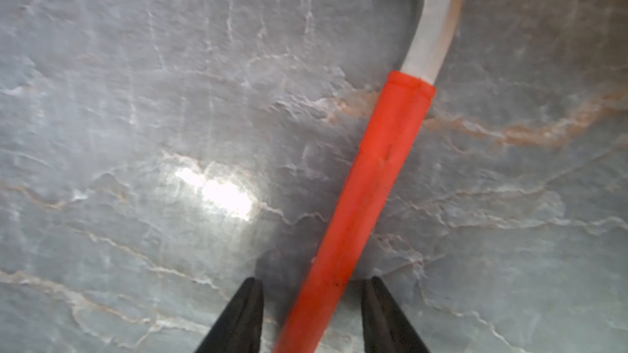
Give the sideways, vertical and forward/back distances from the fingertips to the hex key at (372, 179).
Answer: 0.018 m to the right, 0.045 m up, 0.003 m forward
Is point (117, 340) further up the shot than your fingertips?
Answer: no
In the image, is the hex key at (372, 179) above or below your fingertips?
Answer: above
